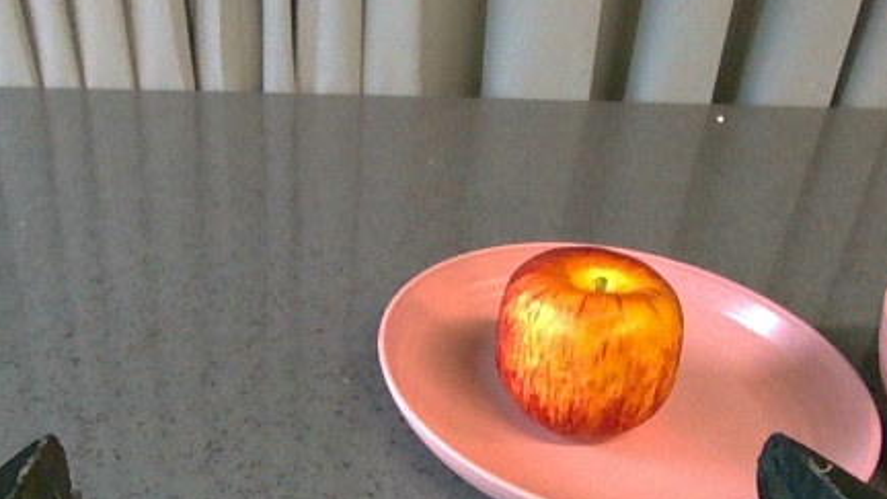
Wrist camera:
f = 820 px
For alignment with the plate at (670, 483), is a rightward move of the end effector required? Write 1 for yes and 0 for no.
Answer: 1
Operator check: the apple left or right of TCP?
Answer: Right.
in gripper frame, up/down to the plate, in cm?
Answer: 15cm down.
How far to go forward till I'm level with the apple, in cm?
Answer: Approx. 17cm.
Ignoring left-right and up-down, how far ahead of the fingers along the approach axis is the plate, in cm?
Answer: Approx. 15cm.
